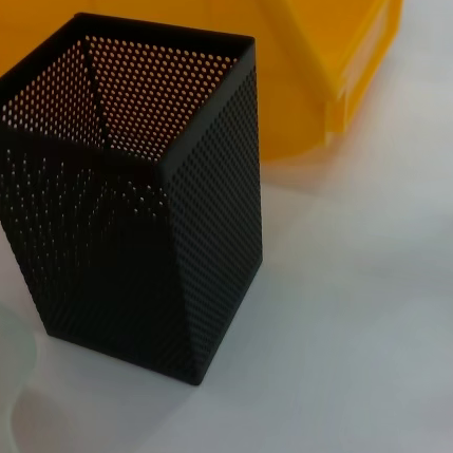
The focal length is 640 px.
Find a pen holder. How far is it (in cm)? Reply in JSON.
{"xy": [125, 228], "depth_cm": 19.7}
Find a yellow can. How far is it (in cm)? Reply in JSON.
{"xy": [303, 26], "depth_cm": 26.5}
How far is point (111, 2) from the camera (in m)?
0.299
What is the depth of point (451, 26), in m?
0.428
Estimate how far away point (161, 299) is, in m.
0.215
